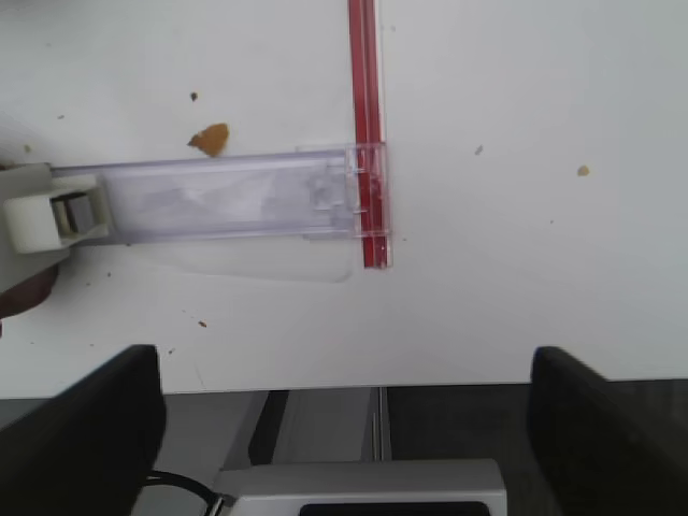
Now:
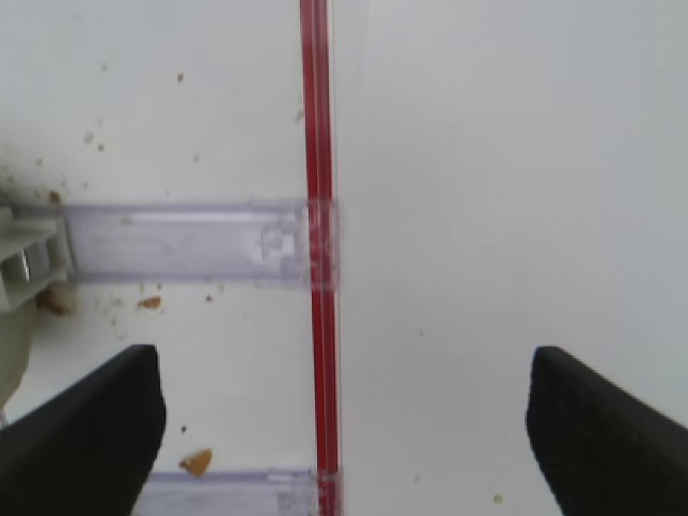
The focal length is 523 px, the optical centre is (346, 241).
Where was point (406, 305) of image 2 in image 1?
out of view
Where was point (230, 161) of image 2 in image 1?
out of view
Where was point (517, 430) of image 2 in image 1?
[603, 73]
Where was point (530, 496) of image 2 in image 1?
[623, 173]
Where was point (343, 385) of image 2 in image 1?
[384, 24]
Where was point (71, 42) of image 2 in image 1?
out of view
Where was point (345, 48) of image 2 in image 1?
out of view
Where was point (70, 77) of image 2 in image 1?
out of view
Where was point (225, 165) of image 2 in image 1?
out of view
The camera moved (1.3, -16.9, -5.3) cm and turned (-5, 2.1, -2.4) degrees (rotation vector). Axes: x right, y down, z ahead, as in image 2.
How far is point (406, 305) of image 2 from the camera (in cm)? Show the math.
Same point in image 1: out of view, so can't triangulate
Estimated depth ≈ 23.5 cm
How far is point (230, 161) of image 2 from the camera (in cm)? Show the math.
Same point in image 1: out of view, so can't triangulate
Estimated depth ≈ 21.7 cm
